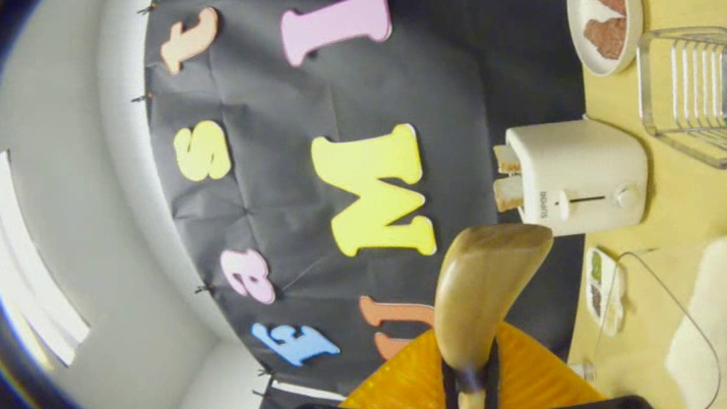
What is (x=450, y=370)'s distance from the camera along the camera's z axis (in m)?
0.098

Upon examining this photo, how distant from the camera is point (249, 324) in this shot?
44.55 inches

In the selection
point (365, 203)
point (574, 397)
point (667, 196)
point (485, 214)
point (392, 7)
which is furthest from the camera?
point (365, 203)

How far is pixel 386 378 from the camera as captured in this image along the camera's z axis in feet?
0.315

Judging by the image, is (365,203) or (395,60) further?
(365,203)

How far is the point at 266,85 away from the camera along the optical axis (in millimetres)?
801

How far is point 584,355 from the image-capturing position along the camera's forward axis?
60.2cm

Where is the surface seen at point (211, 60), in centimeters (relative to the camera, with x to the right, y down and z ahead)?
(-50.7, -47.1, 84.1)

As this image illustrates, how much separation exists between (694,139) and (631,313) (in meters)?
0.353

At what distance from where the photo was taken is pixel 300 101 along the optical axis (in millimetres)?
780

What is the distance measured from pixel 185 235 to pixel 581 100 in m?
1.431

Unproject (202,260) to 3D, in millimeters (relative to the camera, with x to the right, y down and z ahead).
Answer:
(-664, 251, 1185)

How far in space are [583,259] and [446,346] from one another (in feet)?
2.434

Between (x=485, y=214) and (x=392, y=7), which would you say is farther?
(x=485, y=214)

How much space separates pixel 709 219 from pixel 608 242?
0.317 metres

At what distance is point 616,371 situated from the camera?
411mm

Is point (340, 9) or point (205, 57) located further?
point (205, 57)

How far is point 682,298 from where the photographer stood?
0.227 m

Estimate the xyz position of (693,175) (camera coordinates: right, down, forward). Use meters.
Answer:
(0.333, -0.031, 0.205)

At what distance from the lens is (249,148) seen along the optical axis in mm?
921

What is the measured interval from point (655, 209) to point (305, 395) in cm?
133.4

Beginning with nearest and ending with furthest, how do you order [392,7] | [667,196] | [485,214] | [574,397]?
[574,397] < [667,196] < [392,7] < [485,214]

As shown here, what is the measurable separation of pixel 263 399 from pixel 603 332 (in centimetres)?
140.3
